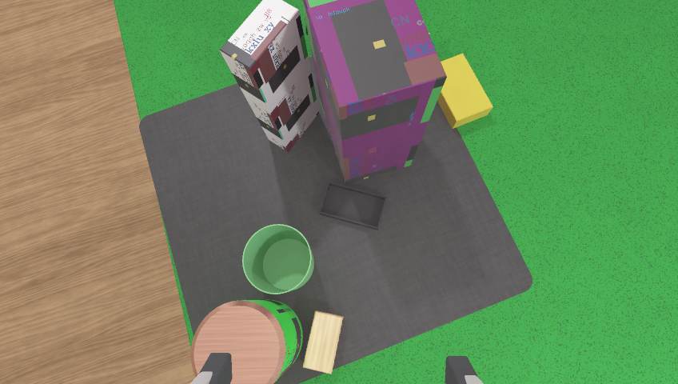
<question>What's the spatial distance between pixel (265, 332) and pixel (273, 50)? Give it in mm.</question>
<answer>218</answer>
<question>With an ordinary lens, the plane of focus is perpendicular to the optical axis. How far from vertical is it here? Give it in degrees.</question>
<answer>75</answer>
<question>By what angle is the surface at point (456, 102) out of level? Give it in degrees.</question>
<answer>0</answer>
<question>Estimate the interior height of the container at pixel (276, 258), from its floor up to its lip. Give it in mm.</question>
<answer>61</answer>
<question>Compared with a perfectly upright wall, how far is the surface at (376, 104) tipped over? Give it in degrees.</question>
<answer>0</answer>
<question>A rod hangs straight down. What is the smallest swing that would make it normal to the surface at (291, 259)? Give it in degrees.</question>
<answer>0</answer>
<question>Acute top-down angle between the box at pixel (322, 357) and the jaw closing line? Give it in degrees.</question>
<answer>79</answer>
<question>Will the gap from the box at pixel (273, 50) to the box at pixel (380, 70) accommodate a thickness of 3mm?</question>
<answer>Yes.</answer>
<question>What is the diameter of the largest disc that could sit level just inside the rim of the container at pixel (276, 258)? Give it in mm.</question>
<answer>62</answer>
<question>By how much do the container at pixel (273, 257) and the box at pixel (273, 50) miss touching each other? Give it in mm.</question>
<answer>96</answer>
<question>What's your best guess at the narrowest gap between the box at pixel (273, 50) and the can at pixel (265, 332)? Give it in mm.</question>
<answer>166</answer>
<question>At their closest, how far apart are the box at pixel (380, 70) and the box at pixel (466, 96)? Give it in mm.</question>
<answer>53</answer>
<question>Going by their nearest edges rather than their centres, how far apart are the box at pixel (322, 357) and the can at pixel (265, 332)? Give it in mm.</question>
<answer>7</answer>
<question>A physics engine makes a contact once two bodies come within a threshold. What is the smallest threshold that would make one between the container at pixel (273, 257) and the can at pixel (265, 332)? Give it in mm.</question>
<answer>7</answer>
